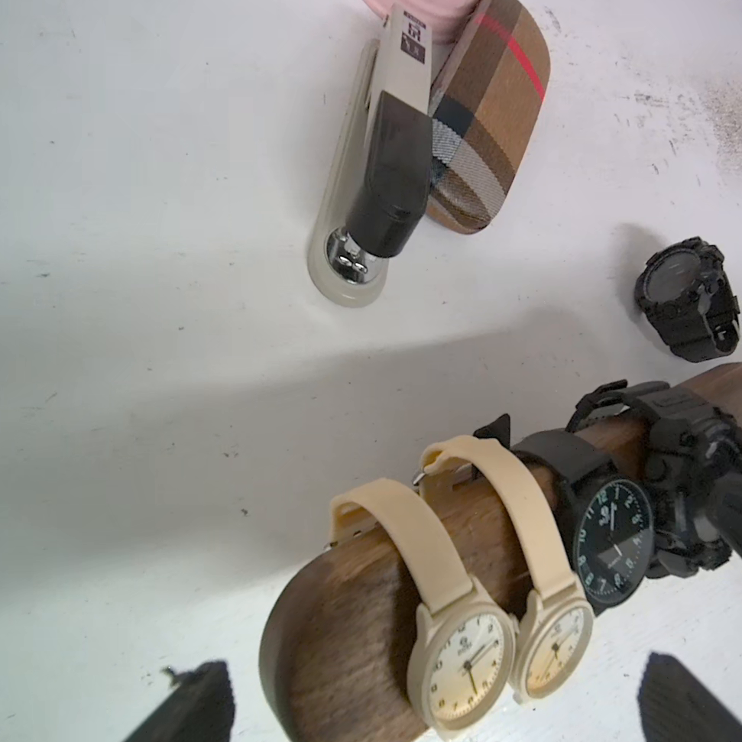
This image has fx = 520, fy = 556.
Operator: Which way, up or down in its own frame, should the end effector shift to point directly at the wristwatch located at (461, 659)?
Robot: down
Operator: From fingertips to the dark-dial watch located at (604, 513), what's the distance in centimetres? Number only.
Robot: 8.8
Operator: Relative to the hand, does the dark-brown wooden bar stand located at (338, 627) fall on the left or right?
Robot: left
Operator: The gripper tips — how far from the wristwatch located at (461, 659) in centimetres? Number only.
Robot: 3.9
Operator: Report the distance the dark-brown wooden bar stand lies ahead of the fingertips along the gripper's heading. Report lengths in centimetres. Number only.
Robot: 2.3
